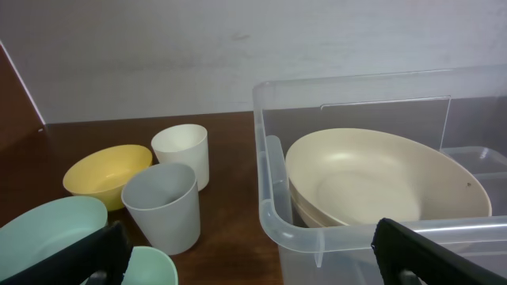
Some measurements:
Q1. Jaw opening for the cup at (159, 194)? Tell me briefly.
A1. 2.6 inches

Q2. I'm curious how long the cup at (159, 194) is. Tell me briefly.
A2. close to 3.9 inches

